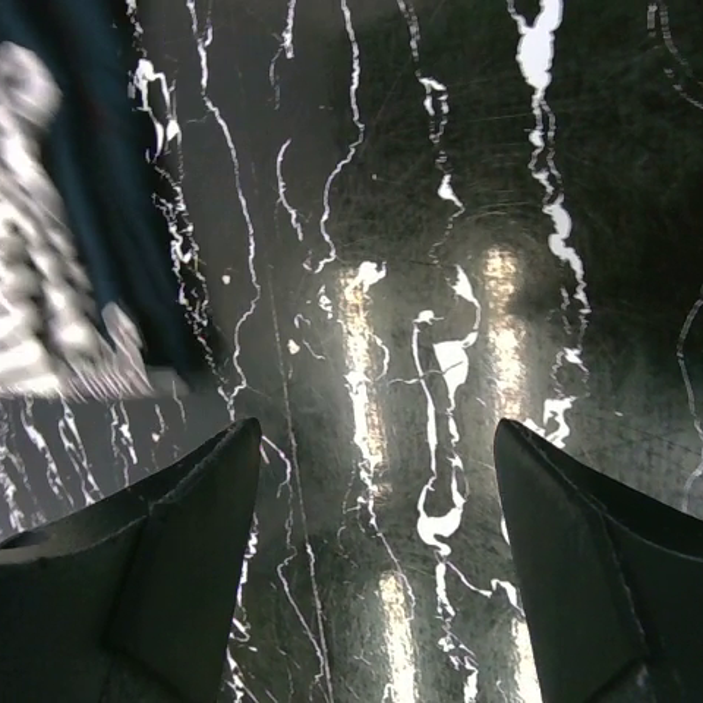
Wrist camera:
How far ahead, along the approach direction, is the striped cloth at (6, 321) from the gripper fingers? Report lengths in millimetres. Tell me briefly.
About 123 millimeters along the axis.
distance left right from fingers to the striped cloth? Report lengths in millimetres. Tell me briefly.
Approximately 192 millimeters to the left.
